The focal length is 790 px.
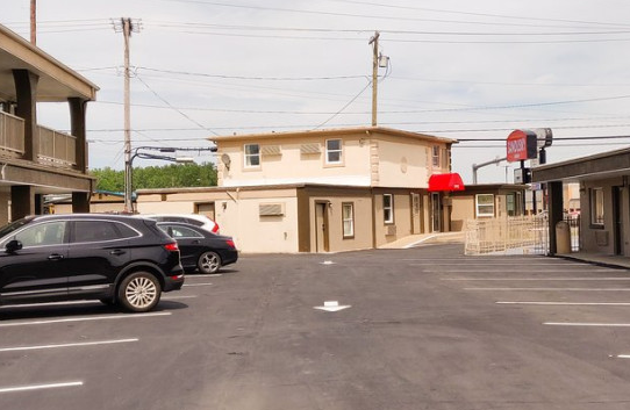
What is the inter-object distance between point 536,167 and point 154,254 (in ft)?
64.5

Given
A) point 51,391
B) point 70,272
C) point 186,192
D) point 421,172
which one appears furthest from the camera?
point 421,172

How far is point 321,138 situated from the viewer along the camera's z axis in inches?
1808

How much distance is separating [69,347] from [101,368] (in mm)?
1676

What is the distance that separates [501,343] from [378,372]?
2462mm

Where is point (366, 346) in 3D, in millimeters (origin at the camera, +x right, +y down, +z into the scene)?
(669, 1829, 10191)

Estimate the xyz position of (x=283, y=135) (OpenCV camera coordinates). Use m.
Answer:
(-1.82, -4.03, 46.06)

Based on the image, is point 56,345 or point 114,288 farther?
point 114,288

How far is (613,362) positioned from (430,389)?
8.33ft

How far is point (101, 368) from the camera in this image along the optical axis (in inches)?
363

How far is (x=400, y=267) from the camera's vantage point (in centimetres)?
2502

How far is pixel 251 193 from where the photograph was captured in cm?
3903

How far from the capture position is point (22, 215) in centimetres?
2120

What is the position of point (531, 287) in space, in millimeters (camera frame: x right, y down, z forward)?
(4973, 1896, 17874)

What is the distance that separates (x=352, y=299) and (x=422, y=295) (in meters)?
1.56

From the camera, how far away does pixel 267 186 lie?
125 feet

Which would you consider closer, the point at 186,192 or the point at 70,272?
the point at 70,272

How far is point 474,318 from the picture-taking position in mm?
12679

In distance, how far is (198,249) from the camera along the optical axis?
78.9ft

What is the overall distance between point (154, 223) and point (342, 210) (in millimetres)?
26320

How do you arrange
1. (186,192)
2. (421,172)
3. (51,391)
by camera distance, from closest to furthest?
(51,391), (186,192), (421,172)

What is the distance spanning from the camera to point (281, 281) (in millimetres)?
20614
